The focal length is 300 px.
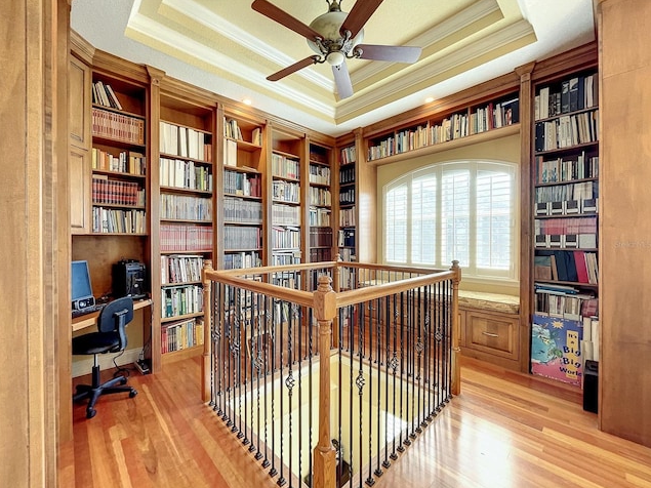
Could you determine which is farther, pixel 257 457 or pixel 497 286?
pixel 497 286

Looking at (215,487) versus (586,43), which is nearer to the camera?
(215,487)

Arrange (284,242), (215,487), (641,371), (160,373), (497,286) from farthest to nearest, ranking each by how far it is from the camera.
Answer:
(284,242) → (497,286) → (160,373) → (641,371) → (215,487)

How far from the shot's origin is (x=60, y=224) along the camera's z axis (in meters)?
1.87

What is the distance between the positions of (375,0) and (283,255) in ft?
10.1

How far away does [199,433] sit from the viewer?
79.0 inches

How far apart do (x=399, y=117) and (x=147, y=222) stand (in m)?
3.19

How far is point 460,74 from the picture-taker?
9.61ft

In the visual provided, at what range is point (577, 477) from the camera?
1.64 metres

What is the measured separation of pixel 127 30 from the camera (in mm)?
2359

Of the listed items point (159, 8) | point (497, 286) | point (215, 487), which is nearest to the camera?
point (215, 487)

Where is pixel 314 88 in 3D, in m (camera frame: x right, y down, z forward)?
(-0.14, -1.90, 3.68)

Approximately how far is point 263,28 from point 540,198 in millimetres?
3002

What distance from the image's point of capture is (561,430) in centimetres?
203

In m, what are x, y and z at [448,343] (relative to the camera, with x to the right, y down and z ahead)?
(1.01, 0.82, 2.48)

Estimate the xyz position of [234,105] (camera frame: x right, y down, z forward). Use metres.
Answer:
(-1.06, -1.61, 3.49)

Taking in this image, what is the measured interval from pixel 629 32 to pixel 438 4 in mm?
1336

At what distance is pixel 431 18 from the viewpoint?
268 centimetres

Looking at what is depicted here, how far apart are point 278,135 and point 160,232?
2.11 metres

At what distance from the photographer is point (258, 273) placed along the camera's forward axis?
8.25 feet

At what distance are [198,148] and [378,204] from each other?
8.61 ft

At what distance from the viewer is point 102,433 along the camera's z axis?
200 centimetres

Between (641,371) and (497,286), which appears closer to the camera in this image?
(641,371)
